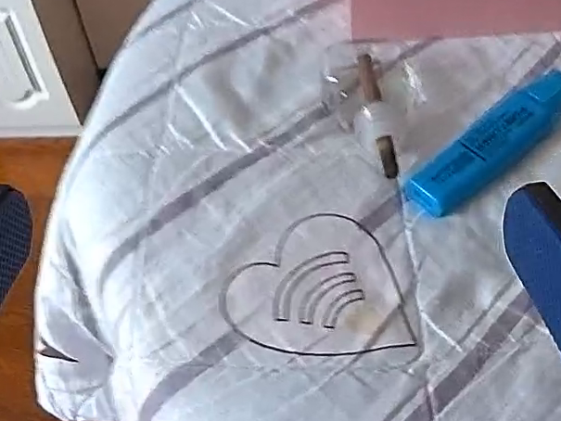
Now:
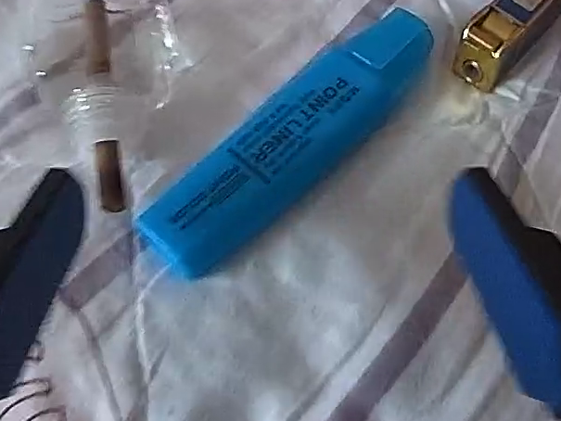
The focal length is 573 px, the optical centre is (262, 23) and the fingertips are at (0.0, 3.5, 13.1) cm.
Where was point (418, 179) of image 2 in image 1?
out of view
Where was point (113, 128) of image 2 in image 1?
[389, 129]
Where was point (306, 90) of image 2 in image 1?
[502, 113]
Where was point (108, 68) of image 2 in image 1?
[379, 96]
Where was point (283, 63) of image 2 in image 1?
[482, 100]
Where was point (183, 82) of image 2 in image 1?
[422, 109]
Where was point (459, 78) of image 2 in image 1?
out of view
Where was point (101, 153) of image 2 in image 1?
[382, 143]
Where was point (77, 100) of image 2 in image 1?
[365, 112]
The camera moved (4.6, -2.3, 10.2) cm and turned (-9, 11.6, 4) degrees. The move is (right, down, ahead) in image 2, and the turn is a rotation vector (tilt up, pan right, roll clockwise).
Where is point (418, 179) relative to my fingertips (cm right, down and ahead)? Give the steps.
Match in image 1: out of view, so can't triangulate
Depth by eye ~ 14.5 cm
Right of the camera ~ 4.1 cm
Down from the camera ~ 4.2 cm
Offset = (right, down, depth) - fingertips = (4.1, 4.2, 14.5) - (0.0, 3.5, 13.1) = (4.1, 0.7, 1.4) cm
Is that point where the fingertips would close? maybe
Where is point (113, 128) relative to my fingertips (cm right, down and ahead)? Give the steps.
Match in image 1: (389, 129)
Lens distortion: small
With the camera's turn undone = (389, 129) rotated by (9, -11.6, -4) degrees = (274, 31)
Shift in x = 274 - 113 = 161 px
Pixels from centre = 274 - 262 = 12 px
Depth = (focal length * move right - pixels from centre * move ahead) / shift = (573 * 4.6 - 12 * 10.2) / 161 = (2635.8 - 122.4) / 161 = 2513.4 / 161 = 15.6 cm
Right of the camera ~ -4.2 cm
Down from the camera ~ 3.0 cm
Offset = (right, down, depth) - fingertips = (-4.2, 3.0, 15.6) - (0.0, 3.5, 13.1) = (-4.2, -0.5, 2.5) cm
Is that point where the fingertips would close? no
